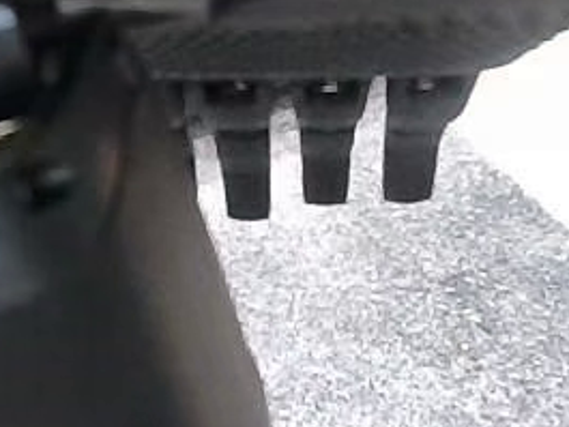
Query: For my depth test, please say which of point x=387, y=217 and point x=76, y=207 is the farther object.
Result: Point x=387, y=217.
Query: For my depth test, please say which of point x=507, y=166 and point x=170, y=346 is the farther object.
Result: Point x=507, y=166.
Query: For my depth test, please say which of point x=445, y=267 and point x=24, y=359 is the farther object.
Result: Point x=445, y=267.
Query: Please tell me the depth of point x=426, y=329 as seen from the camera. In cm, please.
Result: 51.7 cm.
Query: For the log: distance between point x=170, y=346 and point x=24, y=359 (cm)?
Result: 1.7 cm.
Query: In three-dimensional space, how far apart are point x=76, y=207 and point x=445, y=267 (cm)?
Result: 52.4 cm.
